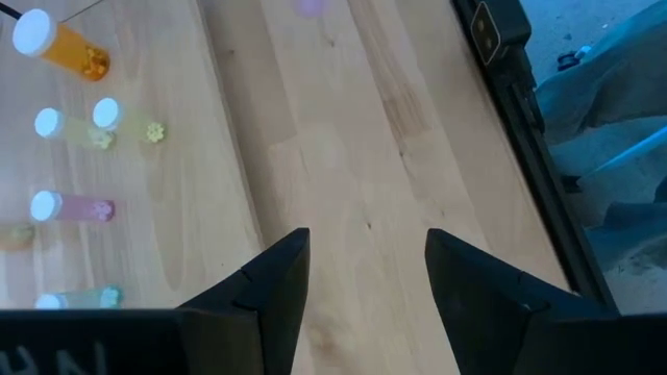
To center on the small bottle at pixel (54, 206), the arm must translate left.
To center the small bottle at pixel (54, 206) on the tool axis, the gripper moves 25.6 centimeters left and 5.7 centimeters down.
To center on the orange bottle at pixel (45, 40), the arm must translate left.
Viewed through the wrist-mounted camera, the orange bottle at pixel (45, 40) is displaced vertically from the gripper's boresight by 8.1 centimeters up.
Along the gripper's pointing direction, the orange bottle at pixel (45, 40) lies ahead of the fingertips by 24.6 centimeters.
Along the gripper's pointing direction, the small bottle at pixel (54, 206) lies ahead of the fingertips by 17.0 centimeters.
